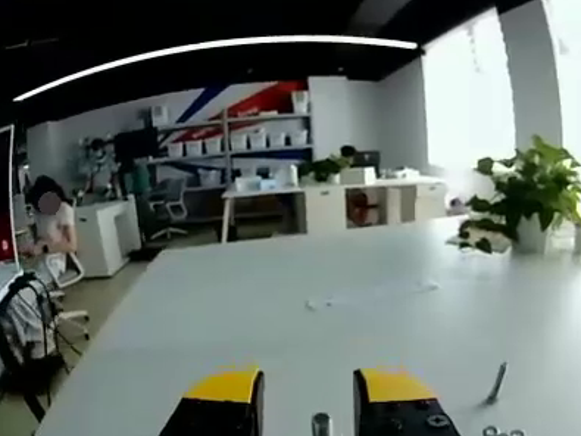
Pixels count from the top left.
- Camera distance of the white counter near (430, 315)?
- 50.8 cm from the camera.
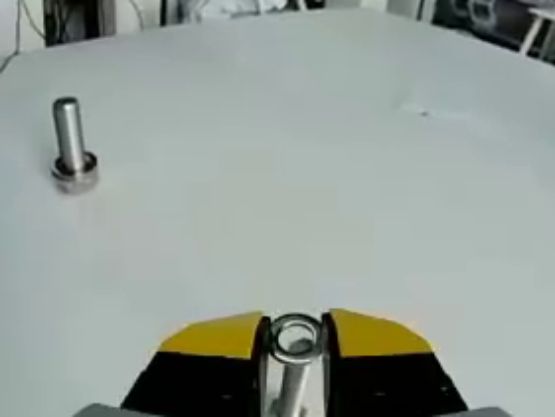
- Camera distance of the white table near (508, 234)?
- 27.3 cm from the camera.
